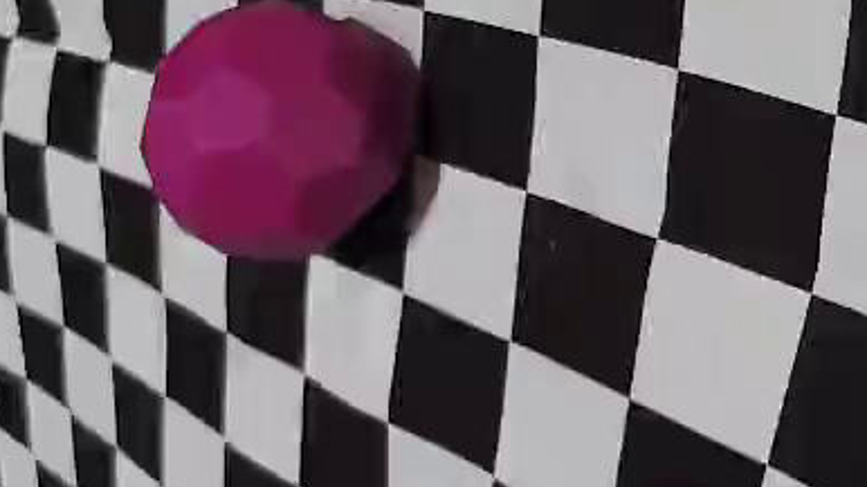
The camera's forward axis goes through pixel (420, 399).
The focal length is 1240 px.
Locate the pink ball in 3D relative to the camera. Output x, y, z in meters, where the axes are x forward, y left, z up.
(0.138, 0.016, 0.030)

